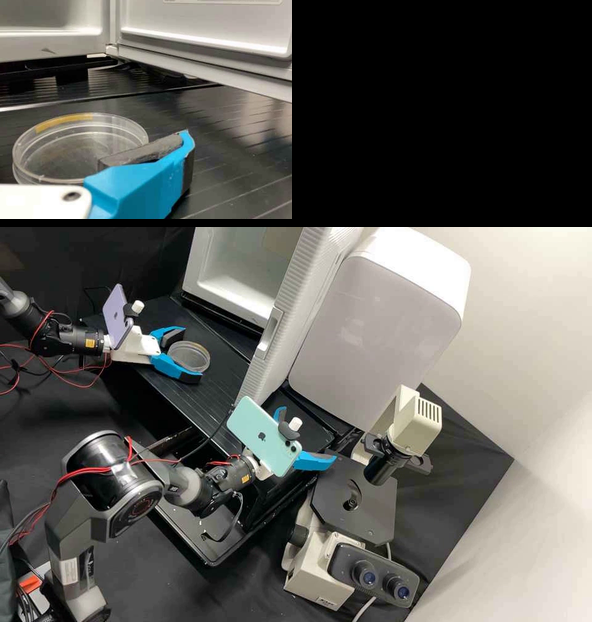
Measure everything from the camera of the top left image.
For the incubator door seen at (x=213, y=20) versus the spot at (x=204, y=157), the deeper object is the incubator door seen at (x=213, y=20).
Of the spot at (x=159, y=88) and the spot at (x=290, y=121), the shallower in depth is the spot at (x=290, y=121).
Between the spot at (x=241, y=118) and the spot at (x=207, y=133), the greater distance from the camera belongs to the spot at (x=241, y=118).
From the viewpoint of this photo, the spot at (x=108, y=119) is 227 mm away.
